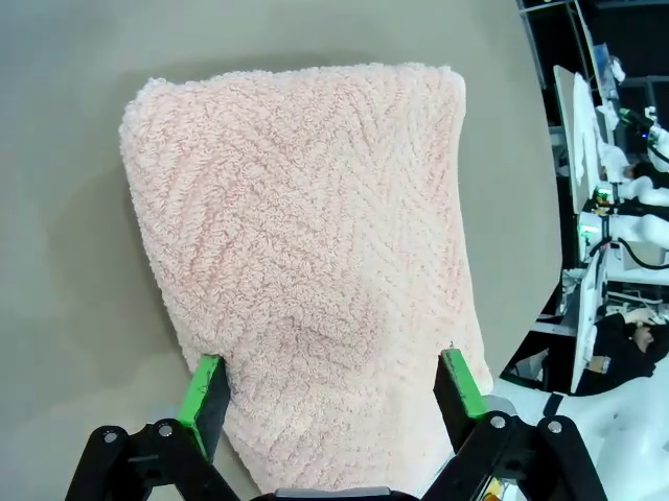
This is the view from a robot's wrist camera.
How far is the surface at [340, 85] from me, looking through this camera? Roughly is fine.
140 millimetres
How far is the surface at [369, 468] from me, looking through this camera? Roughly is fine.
172 millimetres
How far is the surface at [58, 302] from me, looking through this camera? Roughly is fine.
125 millimetres
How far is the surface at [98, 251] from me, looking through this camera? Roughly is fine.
138 millimetres
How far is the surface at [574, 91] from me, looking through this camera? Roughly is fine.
1311 millimetres
